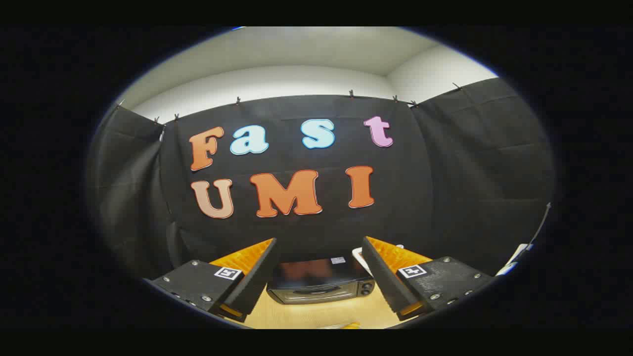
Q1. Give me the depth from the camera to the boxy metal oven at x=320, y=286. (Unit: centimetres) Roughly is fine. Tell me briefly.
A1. Approximately 49 cm.

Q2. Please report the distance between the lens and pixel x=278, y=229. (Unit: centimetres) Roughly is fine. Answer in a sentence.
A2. I'd estimate 95 cm.

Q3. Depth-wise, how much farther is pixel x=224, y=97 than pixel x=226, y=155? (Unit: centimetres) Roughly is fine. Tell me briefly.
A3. 48 cm.

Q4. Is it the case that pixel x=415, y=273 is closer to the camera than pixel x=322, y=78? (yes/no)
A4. yes

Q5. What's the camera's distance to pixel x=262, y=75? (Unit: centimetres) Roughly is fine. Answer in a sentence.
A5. I'd say 151 cm.

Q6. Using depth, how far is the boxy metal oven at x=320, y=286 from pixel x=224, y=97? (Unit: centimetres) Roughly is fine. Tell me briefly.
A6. Somewhere around 218 cm.

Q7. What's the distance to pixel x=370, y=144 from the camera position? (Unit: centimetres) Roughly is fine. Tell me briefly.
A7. Roughly 105 cm from the viewpoint.

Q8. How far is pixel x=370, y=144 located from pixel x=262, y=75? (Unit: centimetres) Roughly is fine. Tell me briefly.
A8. Around 175 cm.

